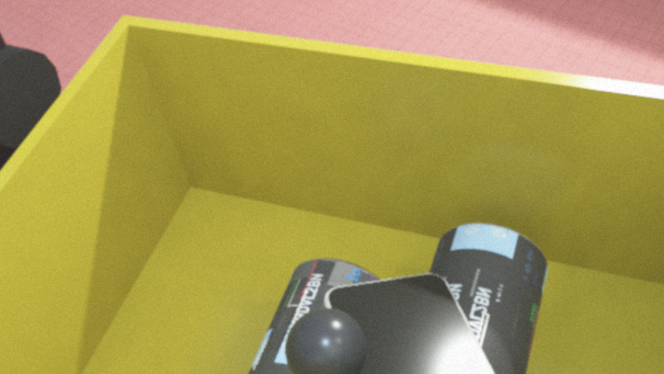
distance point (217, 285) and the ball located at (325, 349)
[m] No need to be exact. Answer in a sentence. The real-world distance between point (217, 285) and the ball located at (325, 349) is approximately 0.21 meters.
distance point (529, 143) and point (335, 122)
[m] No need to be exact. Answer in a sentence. The real-world distance between point (529, 143) and point (335, 122) is approximately 0.13 meters.
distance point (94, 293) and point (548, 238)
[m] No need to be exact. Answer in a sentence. The real-world distance between point (94, 293) and point (548, 238) is approximately 0.32 meters.
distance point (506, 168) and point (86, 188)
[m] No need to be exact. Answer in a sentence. The real-world distance between point (506, 168) and point (86, 188) is approximately 0.28 meters.
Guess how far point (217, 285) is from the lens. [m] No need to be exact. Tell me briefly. By my estimate, point (217, 285) is 0.57 meters from the camera.
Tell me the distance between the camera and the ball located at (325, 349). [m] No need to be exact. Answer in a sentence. In this image, the depth of the ball located at (325, 349) is roughly 0.37 meters.
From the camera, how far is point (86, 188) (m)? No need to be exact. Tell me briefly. The z-distance from the camera to point (86, 188) is 0.50 meters.
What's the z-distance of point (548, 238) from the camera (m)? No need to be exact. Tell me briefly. Point (548, 238) has a depth from the camera of 0.53 meters.
